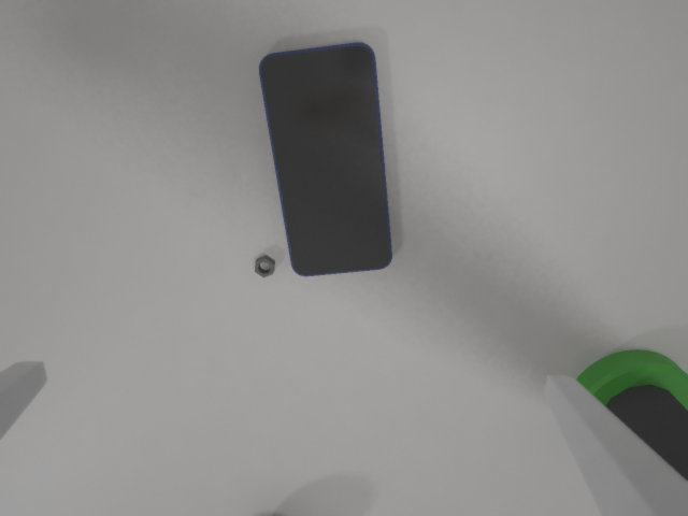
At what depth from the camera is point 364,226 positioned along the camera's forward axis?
0.33 metres

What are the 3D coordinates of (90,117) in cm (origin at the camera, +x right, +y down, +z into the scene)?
(-16.0, -8.9, 31.2)

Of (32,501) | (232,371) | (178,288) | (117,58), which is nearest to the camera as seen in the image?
(117,58)

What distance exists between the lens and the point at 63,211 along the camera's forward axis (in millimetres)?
336

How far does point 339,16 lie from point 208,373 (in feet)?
0.88

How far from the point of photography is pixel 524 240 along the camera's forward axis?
336mm

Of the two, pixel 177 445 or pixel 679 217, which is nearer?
pixel 679 217

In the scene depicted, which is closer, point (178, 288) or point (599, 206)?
point (599, 206)

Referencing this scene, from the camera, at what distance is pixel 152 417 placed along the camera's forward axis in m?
0.40

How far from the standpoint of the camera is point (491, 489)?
0.42 metres

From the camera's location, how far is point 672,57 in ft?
0.96

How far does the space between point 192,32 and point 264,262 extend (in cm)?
15.1

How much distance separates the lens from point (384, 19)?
287mm

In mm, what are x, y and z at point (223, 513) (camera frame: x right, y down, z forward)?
(-107, 226, 437)

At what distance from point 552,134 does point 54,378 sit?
40.5 centimetres

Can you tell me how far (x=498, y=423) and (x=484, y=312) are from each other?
0.10m

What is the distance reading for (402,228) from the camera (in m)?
0.34
